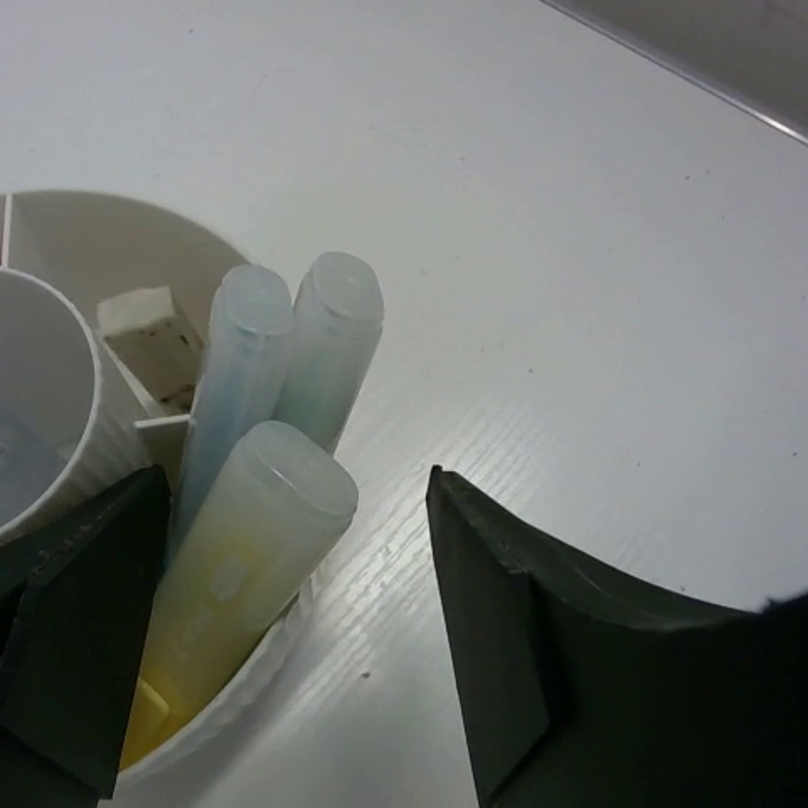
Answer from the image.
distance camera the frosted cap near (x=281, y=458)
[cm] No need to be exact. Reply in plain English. The frosted cap near (x=281, y=458) has a depth from the camera of 12 centimeters.
